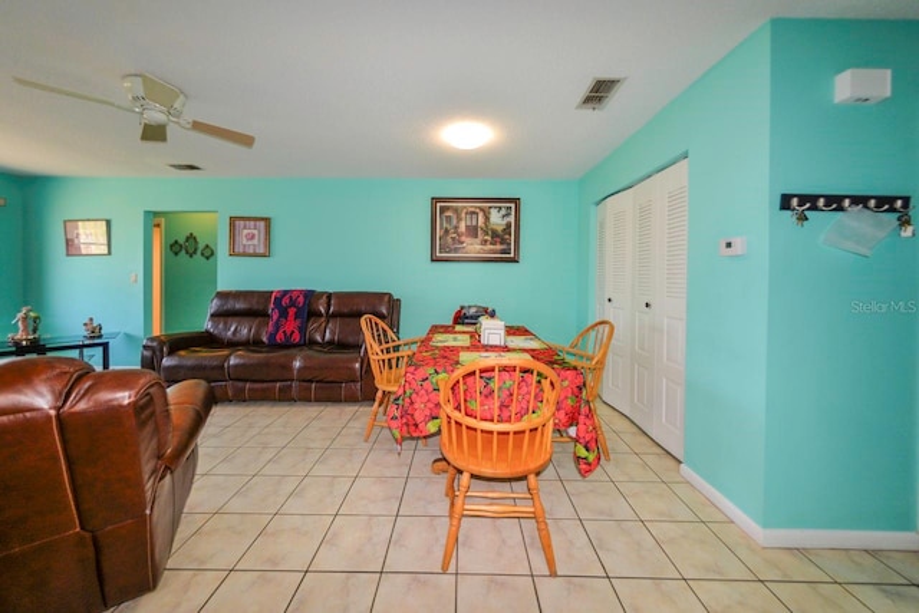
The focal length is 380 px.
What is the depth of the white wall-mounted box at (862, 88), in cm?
162.2
